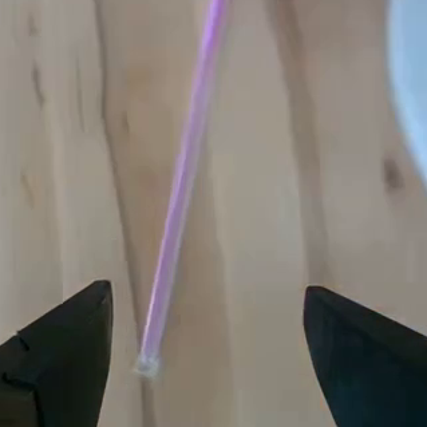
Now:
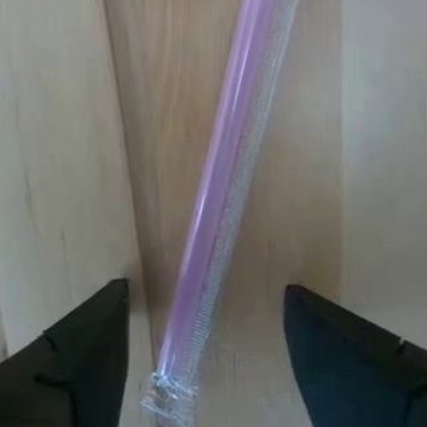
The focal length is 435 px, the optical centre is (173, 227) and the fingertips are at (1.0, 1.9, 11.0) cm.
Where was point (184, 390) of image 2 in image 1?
[154, 363]
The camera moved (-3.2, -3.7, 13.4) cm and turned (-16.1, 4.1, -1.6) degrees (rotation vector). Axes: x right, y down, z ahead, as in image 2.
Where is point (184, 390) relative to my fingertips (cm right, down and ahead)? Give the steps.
Same point in image 1: (154, 363)
Lens distortion: small
Corrected for the turn = (154, 363) rotated by (16.1, -4.1, 1.6) degrees = (122, 236)
Parallax in y = 236 − 390 = -154 px
Pixels from centre = 236 − 227 = 9 px
Depth = (focal length × move down − pixels from centre × move ahead) / parallax = (435 × (-3.7) − 9 × 13.4) / (-154) = (-1609.5 − 120.6) / (-154) = -1730.1 / (-154) = 11.2 cm
Right of the camera = (x − centre x) × depth / focal length = (184 − 173) × 11.2 / 435 = 0.3 cm
Down from the camera = (y − centre y) × depth / focal length = (390 − 227) × 11.2 / 435 = 4.2 cm
From the fingertips = (right, down, depth) − fingertips = (0.3, 4.2, 11.2) − (1.0, 1.9, 11.0) = (-0.7, 2.3, 0.2) cm
Between the fingers? no
